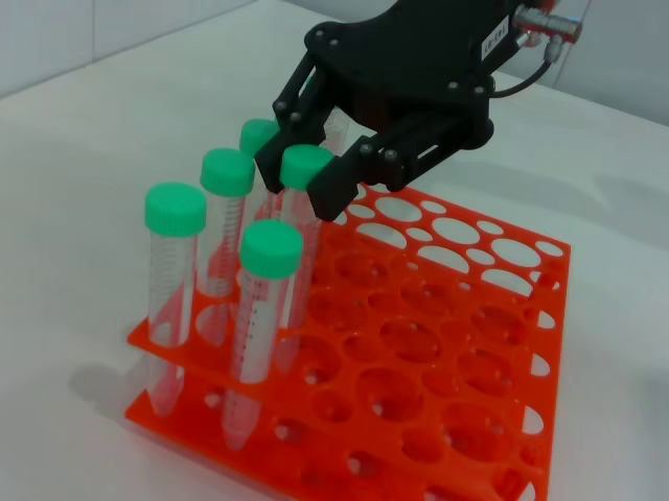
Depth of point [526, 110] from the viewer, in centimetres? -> 72.9 centimetres
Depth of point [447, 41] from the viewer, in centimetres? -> 25.1 centimetres
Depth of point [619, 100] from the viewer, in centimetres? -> 81.4 centimetres
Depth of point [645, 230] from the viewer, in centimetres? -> 54.7 centimetres
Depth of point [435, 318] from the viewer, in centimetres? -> 30.2 centimetres
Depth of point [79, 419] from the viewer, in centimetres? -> 27.8 centimetres
